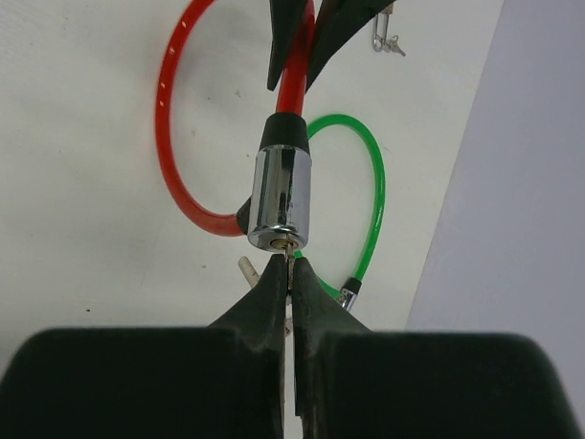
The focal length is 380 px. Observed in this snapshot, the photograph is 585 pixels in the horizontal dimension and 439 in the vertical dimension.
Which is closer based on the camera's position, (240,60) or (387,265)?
(240,60)

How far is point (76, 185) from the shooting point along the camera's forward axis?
0.288 metres

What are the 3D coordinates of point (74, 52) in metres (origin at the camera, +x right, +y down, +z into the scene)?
(-0.161, -0.123, 0.274)

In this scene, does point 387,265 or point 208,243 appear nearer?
point 208,243

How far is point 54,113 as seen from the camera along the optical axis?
0.272m

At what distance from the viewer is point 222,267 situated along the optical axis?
38.5 centimetres

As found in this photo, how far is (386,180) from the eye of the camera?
534 millimetres

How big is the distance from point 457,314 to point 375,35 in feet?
1.380

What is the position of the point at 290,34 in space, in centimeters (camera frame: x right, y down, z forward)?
(-0.1, -8.9, 18.0)

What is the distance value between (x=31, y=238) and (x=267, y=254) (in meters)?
0.222

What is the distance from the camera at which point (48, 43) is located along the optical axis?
0.864 ft

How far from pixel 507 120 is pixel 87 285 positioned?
0.634 m

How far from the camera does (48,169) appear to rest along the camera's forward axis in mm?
275

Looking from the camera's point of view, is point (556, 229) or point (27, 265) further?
point (556, 229)

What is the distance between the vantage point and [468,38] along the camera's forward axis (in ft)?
2.018

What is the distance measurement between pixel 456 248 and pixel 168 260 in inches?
18.16

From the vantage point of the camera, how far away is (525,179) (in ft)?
1.835

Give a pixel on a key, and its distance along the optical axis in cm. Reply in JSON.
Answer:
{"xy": [289, 258], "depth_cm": 14.0}
